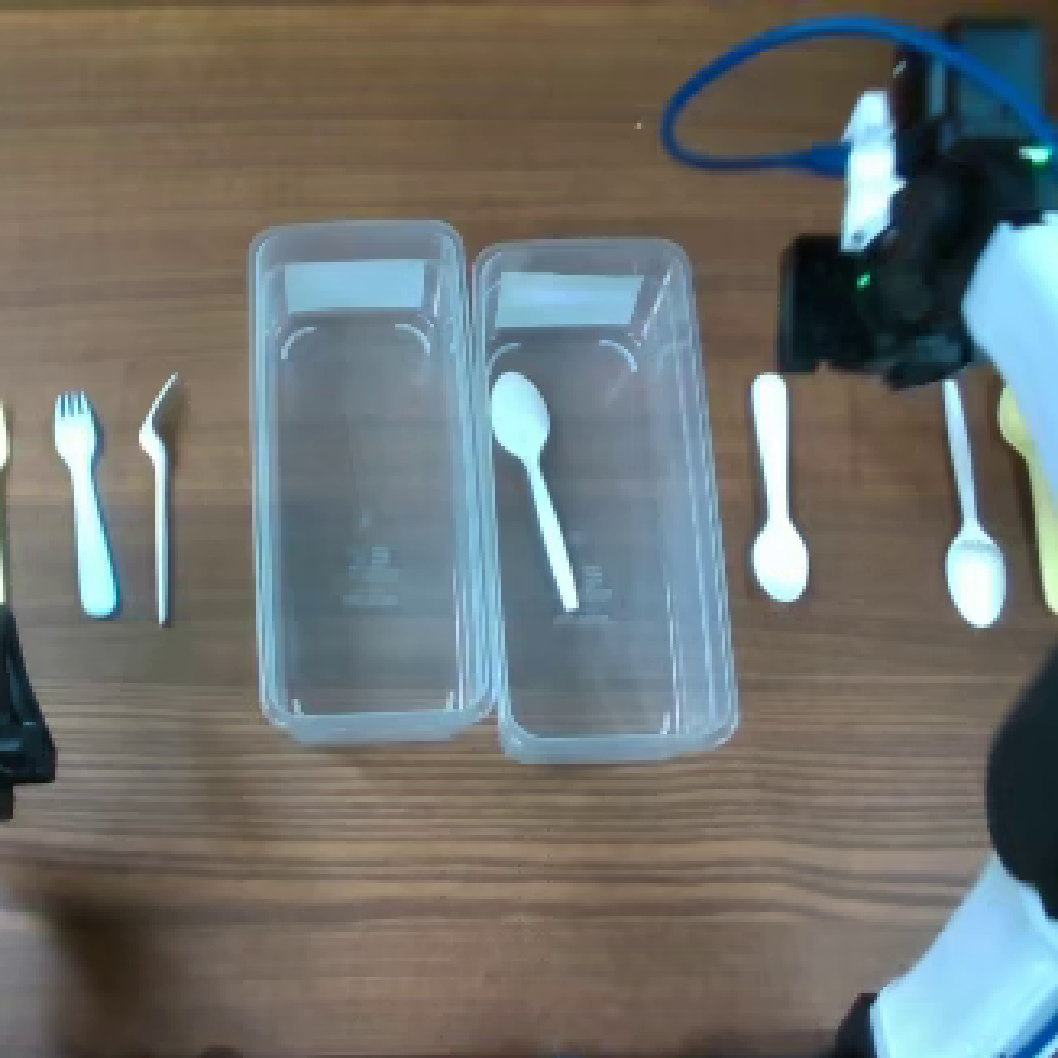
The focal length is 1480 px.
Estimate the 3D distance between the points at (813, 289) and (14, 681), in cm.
45.8
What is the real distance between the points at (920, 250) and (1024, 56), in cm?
11.4
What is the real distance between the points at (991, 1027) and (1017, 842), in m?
0.125
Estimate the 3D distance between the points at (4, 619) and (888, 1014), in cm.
46.0
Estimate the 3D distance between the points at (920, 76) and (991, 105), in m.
0.042
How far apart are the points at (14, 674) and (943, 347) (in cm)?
50.7
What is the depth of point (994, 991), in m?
0.587
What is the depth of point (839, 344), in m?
0.770
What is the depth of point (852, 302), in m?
0.750
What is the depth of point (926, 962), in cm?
65.3
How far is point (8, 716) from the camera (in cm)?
68.4
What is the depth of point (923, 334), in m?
0.725
